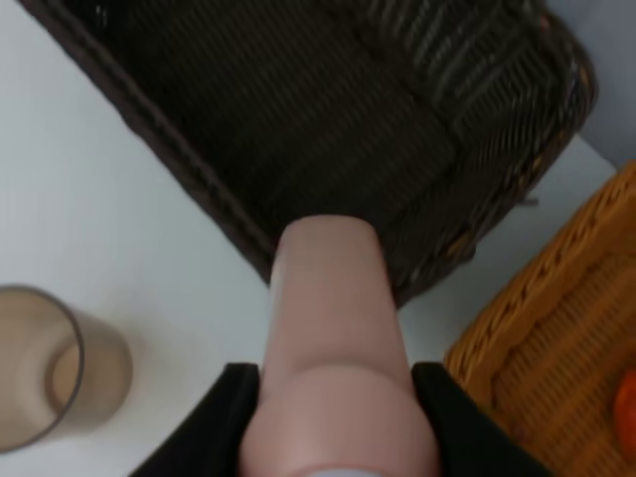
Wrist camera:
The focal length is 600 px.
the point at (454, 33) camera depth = 353 millimetres
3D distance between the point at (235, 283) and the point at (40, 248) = 117 millimetres
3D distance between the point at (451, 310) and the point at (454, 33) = 165 millimetres
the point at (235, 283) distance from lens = 364 millimetres
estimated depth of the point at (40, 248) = 359 millimetres
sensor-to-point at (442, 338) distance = 366 millimetres
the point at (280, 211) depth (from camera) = 367 millimetres
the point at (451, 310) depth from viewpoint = 370 millimetres
